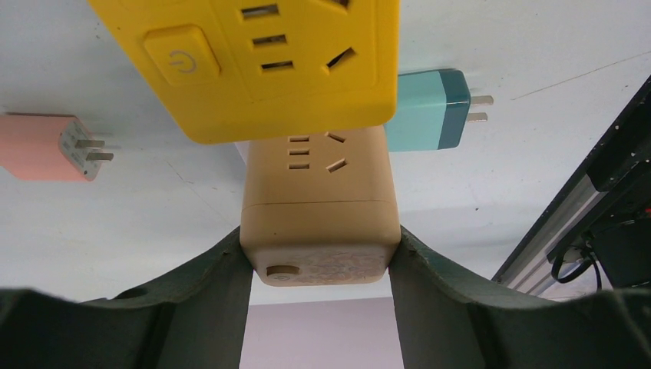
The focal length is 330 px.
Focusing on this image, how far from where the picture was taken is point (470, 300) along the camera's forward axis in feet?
0.20

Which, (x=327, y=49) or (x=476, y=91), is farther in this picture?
(x=476, y=91)

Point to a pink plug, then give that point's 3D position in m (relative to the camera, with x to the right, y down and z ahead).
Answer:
[42, 146], at (-0.164, -0.022, 0.188)

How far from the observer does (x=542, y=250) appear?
0.40m

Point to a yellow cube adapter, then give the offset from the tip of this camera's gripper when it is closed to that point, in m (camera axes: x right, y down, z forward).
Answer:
(261, 61), offset (-0.013, -0.045, -0.079)

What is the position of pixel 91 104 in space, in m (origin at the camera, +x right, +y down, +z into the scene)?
(-0.141, -0.048, 0.195)

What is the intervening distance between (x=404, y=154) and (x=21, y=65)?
230mm

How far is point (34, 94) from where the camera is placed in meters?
0.19

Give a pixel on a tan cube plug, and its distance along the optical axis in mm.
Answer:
[318, 207], 113 mm

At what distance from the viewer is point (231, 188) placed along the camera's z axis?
0.27 meters

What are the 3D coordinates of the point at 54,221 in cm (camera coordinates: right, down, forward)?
(-26.0, 3.4, 31.1)

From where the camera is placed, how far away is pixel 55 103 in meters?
0.19

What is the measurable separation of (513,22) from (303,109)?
13.7cm

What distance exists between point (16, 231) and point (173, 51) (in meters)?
0.39

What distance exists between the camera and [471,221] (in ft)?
1.08

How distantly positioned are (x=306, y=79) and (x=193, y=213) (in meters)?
0.27

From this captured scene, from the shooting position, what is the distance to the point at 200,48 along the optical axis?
67 millimetres

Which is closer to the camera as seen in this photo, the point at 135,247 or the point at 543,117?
the point at 543,117

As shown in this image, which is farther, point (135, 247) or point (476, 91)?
point (135, 247)

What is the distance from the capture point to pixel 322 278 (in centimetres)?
13.6
